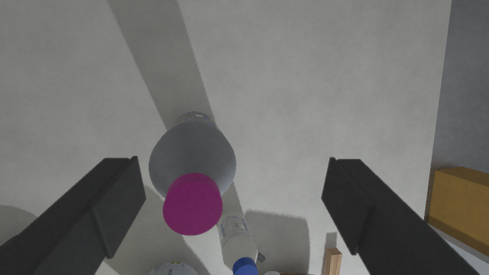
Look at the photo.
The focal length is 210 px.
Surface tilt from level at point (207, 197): 0 deg
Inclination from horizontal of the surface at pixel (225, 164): 64 deg
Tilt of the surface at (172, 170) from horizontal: 64 deg
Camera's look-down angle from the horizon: 73 deg
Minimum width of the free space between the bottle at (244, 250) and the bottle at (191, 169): 10.7 cm
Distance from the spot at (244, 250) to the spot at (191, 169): 19.7 cm
